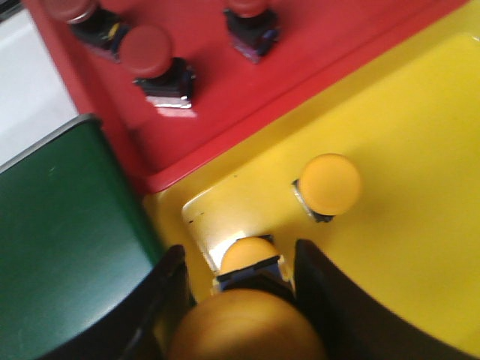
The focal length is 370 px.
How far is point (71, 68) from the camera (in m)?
0.307
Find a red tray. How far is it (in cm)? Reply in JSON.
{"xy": [331, 37], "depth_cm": 32.1}
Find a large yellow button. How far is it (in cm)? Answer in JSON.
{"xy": [241, 324], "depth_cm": 8.0}
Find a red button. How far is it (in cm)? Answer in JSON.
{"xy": [145, 48], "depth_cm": 24.9}
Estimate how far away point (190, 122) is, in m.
0.316
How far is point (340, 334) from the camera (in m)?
0.069
